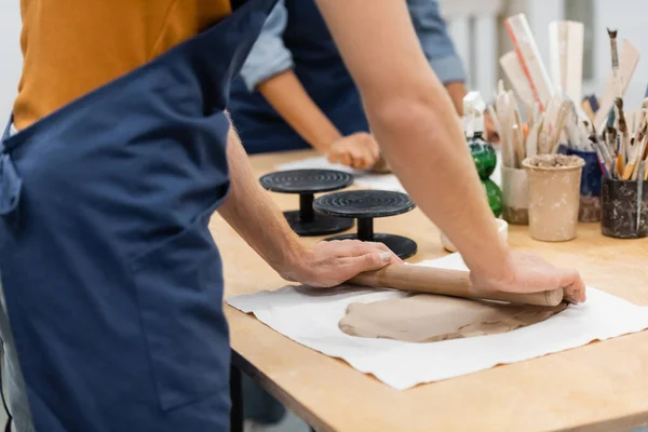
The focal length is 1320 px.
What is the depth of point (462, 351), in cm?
196.9
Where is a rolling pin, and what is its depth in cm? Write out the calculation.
Pixel: (446, 284)
Endpoints: (353, 278), (561, 299)
Size in pixels = √((561 - 353)² + (299 - 278)²) = 209 px
Actual size ≈ 34.0 cm
Distance = focal length · actual size / size in pixels = 1320 · 34.0 / 209 = 214.7 cm
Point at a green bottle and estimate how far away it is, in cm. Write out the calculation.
Pixel: (481, 148)
Endpoints: (469, 93), (497, 216)
Size in pixels = √((497 - 469)² + (216 - 93)²) = 126 px
Actual size ≈ 24.4 cm
Distance = focal length · actual size / size in pixels = 1320 · 24.4 / 126 = 255.6 cm
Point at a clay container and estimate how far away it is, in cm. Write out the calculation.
Pixel: (553, 196)
Endpoints: (552, 241), (554, 154)
Size in pixels = √((554 - 552)² + (241 - 154)²) = 87 px
Actual size ≈ 16.0 cm
Distance = focal length · actual size / size in pixels = 1320 · 16.0 / 87 = 242.8 cm
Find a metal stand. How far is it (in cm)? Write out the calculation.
Pixel: (367, 214)
Endpoints: (320, 197), (416, 244)
Size in pixels = √((416 - 320)² + (244 - 197)²) = 107 px
Actual size ≈ 19.7 cm
Distance = focal length · actual size / size in pixels = 1320 · 19.7 / 107 = 243.0 cm
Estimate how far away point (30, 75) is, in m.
1.886
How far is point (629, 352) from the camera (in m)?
1.955
